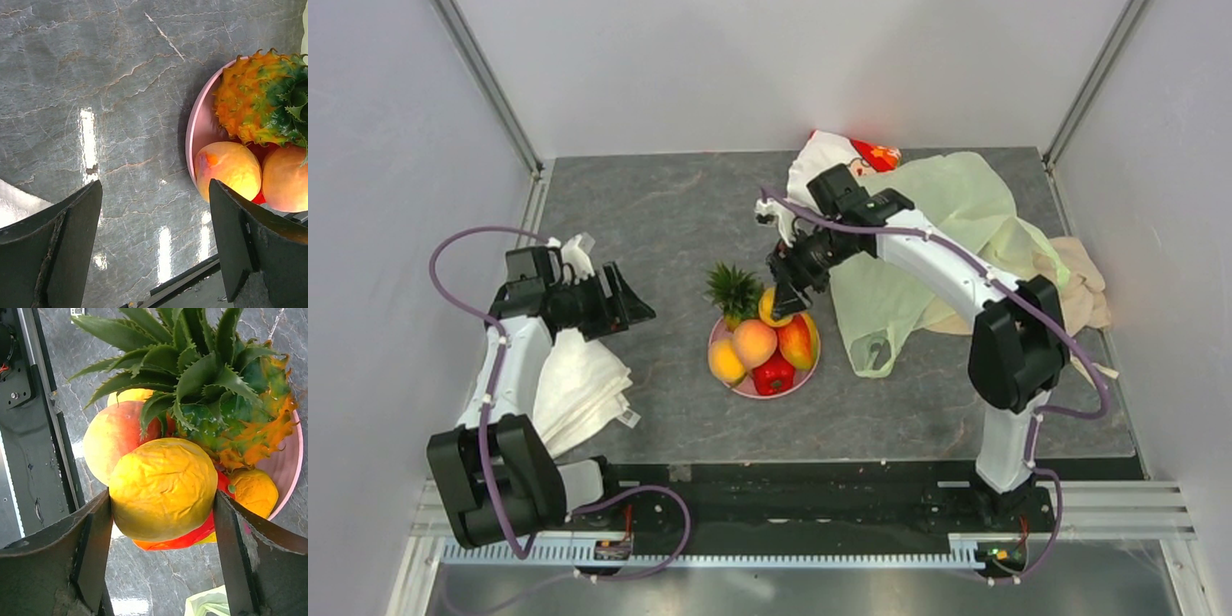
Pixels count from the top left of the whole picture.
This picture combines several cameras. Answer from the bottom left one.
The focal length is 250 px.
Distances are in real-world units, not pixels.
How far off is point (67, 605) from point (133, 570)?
0.29 meters

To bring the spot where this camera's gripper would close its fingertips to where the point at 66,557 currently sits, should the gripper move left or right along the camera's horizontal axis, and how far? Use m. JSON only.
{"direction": "left", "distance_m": 0.033}

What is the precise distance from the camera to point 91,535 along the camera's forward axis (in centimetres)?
10.4

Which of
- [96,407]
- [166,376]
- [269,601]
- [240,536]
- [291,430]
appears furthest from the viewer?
[96,407]

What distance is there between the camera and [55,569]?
0.236 ft

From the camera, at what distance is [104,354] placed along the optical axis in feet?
1.13

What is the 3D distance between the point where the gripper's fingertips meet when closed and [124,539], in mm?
224

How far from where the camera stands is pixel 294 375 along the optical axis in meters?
0.24

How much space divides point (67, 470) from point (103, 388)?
0.943 ft

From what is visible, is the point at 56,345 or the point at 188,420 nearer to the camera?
the point at 188,420

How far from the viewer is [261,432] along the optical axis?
0.549 feet

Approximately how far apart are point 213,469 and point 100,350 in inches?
11.02

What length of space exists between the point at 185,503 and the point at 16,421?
0.41 m

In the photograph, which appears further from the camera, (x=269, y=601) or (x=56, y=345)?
(x=56, y=345)

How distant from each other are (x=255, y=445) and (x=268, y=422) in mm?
20

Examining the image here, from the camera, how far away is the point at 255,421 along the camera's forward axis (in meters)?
0.16

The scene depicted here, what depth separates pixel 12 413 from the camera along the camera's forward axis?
437 mm

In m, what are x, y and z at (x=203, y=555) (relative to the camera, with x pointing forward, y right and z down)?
(0.298, 0.059, 0.112)

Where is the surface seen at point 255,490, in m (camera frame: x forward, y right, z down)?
(0.211, 0.087, 0.024)

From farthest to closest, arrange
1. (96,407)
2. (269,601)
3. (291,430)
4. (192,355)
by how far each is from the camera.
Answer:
(96,407) > (291,430) > (192,355) > (269,601)

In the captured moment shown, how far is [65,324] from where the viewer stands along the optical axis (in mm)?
373

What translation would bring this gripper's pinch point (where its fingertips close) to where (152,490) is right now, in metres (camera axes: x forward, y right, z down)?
(-0.024, -0.007, -0.007)

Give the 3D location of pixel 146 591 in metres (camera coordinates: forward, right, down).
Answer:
(0.340, -0.010, 0.176)

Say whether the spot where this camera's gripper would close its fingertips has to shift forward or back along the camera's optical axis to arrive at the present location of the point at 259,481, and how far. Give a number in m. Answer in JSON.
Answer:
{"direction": "forward", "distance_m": 0.065}

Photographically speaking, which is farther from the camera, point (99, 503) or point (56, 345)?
point (56, 345)

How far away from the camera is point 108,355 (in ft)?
1.12

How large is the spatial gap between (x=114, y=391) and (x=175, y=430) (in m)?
0.06
